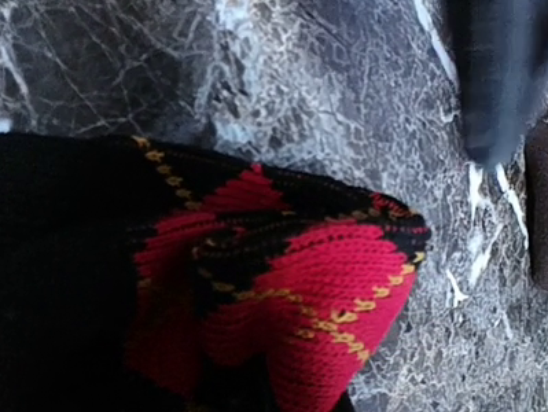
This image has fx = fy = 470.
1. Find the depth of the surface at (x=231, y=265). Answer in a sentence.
In camera coordinates, the surface at (x=231, y=265) has a depth of 6.9 cm.
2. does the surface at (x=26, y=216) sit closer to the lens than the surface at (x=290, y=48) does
Yes
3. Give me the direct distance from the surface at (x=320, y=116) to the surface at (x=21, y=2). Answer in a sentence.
The distance of the surface at (x=320, y=116) from the surface at (x=21, y=2) is about 7.0 cm.
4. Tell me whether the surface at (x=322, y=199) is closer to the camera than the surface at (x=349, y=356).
No
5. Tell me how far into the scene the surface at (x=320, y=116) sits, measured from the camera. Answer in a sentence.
The camera sees the surface at (x=320, y=116) at a depth of 10.9 cm.
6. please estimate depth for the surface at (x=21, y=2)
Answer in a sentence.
From the viewpoint of this photo, the surface at (x=21, y=2) is 7.0 cm away.
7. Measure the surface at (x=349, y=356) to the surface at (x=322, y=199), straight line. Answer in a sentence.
A string stretched from the surface at (x=349, y=356) to the surface at (x=322, y=199) would measure 3.3 cm.
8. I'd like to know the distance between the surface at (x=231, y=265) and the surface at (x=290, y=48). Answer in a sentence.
The actual distance between the surface at (x=231, y=265) and the surface at (x=290, y=48) is close to 5.7 cm.
